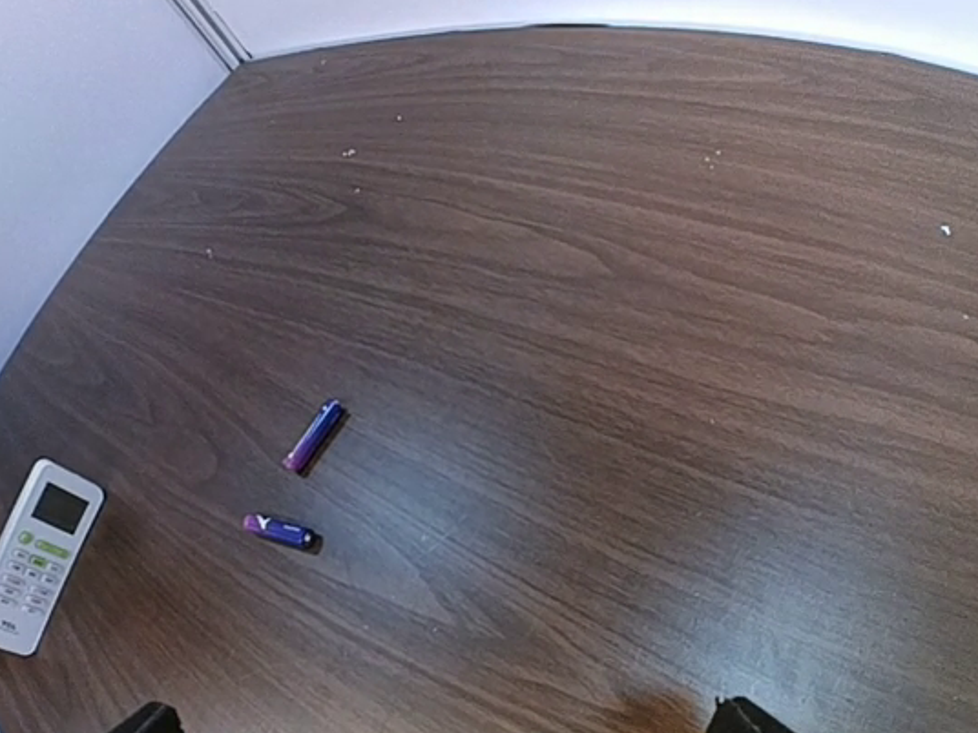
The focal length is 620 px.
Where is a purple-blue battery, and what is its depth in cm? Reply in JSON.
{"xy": [329, 416], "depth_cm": 32.7}
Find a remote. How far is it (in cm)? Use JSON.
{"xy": [50, 522], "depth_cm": 35.8}
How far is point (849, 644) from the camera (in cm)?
18.2
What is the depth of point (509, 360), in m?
0.302
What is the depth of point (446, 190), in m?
0.384
